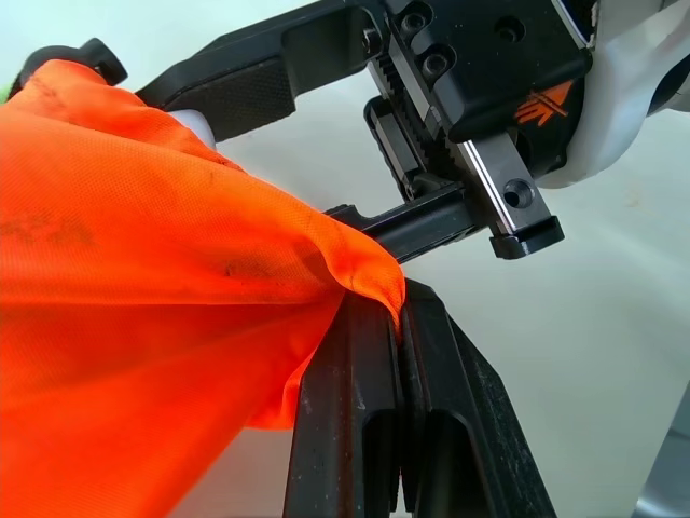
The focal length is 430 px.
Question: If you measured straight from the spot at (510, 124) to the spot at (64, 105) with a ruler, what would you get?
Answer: 3.6in

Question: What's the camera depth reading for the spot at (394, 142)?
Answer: 5.0in

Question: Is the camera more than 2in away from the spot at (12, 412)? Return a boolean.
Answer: true

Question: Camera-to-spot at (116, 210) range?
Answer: 2.9in

